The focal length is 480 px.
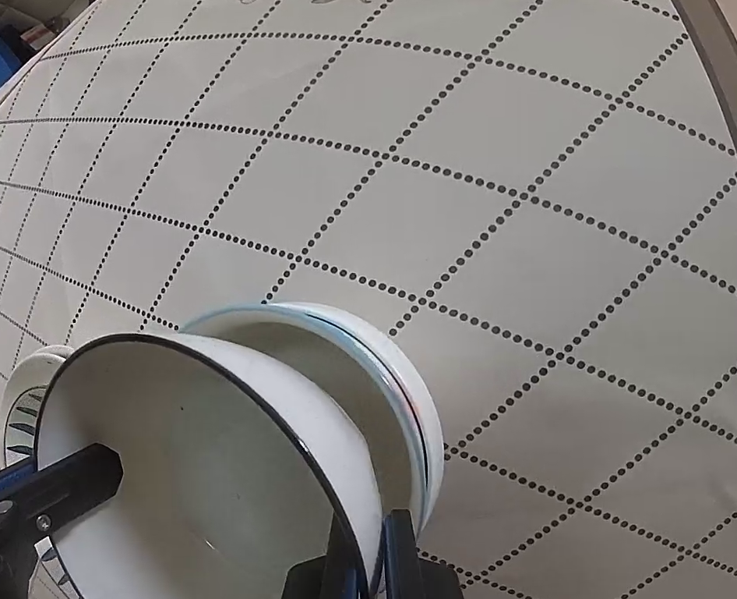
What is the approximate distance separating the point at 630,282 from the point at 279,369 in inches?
5.70

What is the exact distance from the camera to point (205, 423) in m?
0.154

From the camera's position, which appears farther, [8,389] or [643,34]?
[8,389]

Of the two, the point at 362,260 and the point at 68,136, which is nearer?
the point at 362,260

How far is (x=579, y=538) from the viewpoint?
183mm

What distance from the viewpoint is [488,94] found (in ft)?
0.635

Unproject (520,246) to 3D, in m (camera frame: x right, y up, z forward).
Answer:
(0.062, 0.023, 0.192)

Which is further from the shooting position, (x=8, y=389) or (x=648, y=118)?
(x=8, y=389)

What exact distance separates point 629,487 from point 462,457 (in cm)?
7.8

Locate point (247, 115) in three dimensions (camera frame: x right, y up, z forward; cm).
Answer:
(-6.2, 10.0, 23.7)

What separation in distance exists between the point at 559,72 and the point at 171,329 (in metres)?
0.238

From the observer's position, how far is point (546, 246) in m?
0.188

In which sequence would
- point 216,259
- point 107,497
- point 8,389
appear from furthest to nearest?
point 8,389
point 216,259
point 107,497

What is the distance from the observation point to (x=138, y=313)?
0.269m

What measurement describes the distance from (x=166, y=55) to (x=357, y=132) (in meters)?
0.150

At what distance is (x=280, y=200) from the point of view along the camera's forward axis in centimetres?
23.1

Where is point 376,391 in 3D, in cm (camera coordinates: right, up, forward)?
(0.3, -2.8, 14.8)

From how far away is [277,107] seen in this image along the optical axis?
9.06 inches

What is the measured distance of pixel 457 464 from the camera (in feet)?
0.668

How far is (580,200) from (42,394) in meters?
0.319

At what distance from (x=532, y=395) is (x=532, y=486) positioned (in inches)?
1.62

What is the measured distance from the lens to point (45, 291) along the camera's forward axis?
1.013 feet

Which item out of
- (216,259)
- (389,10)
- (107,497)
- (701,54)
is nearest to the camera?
(107,497)
